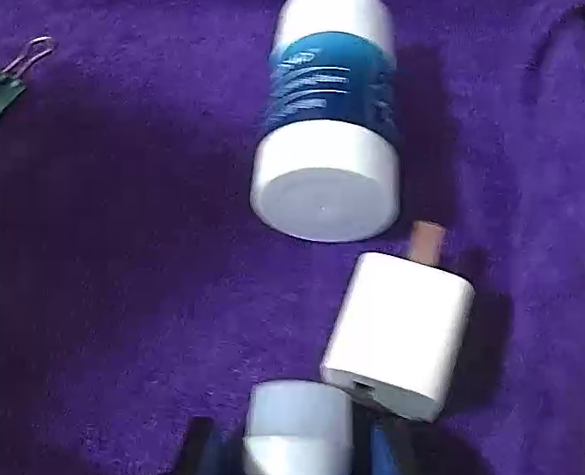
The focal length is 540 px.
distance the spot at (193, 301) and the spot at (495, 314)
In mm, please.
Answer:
82
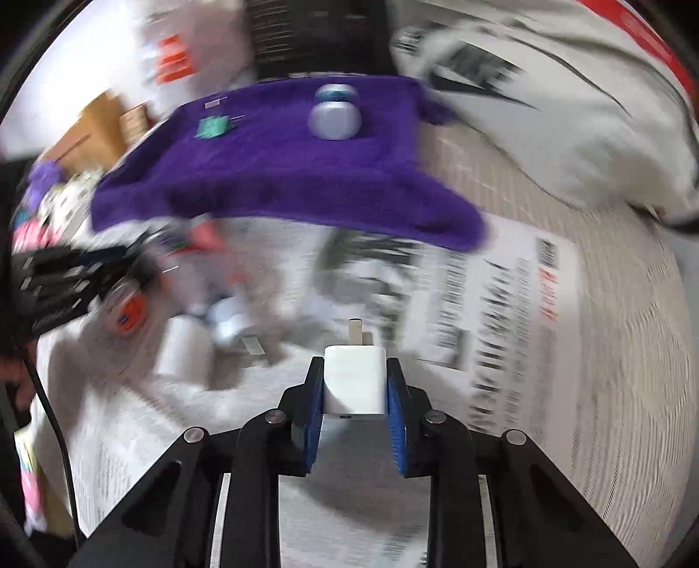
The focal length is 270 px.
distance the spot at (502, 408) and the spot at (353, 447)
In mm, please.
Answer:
76
